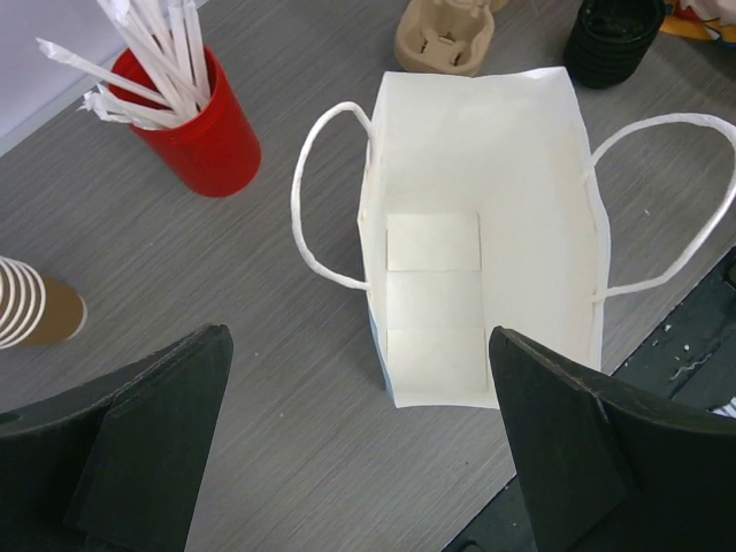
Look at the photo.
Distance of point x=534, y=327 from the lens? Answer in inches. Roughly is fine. 14 inches from the camera.
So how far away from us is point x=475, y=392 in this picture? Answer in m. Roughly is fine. Depth: 0.50 metres.
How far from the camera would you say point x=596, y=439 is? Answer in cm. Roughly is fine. The camera is 8 centimetres from point x=596, y=439.
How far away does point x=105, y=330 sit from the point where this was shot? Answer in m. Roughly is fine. Somewhere near 0.52 metres.
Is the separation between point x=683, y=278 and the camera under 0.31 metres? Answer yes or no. no
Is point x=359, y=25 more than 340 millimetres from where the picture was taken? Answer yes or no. yes
